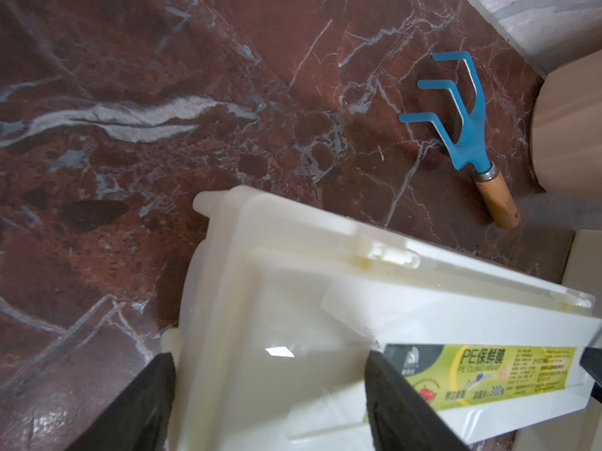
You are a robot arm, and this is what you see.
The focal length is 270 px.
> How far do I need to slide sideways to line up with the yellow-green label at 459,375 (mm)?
91mm right, approximately.
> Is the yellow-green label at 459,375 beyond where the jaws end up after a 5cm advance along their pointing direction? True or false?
False
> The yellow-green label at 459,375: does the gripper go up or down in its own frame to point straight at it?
Shift down.
